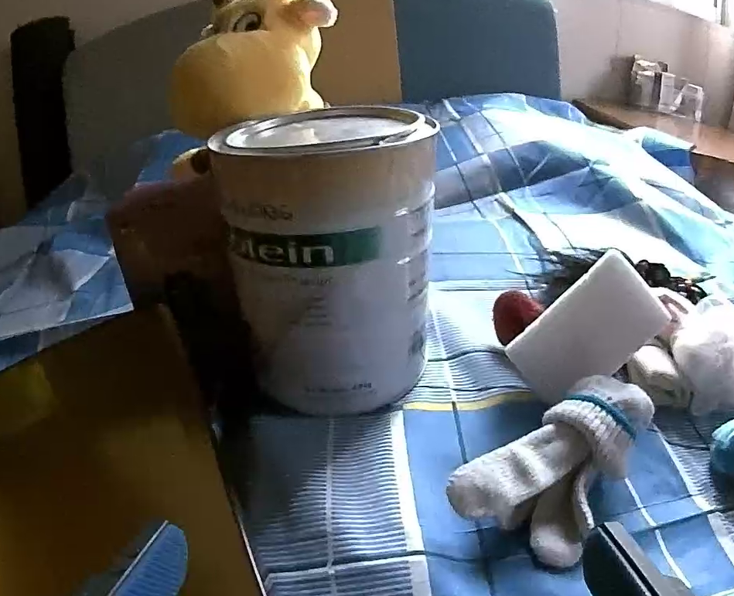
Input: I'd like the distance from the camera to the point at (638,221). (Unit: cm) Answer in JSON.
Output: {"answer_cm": 51.6}
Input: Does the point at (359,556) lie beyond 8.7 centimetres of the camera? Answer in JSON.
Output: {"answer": true}
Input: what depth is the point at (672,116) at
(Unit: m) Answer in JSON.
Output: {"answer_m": 1.184}
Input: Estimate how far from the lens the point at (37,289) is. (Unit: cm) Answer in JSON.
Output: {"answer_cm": 49.1}
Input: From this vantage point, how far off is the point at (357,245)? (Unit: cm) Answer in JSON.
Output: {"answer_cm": 23.2}
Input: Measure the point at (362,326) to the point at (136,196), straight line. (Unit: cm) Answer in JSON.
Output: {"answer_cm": 20.1}
